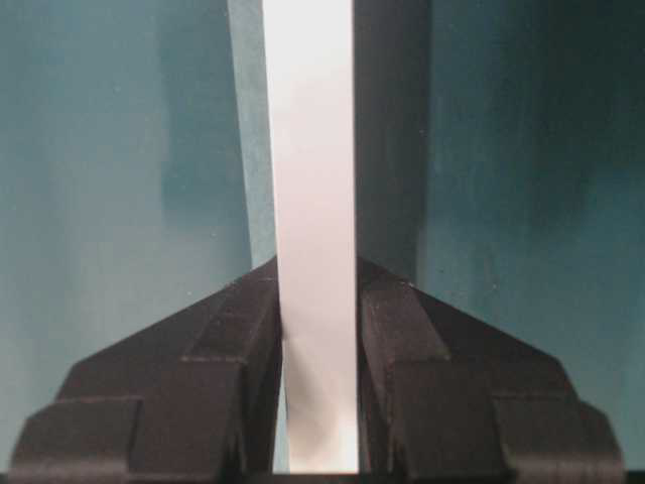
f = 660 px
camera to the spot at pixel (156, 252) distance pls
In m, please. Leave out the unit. 0.172
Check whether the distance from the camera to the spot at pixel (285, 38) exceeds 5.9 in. no
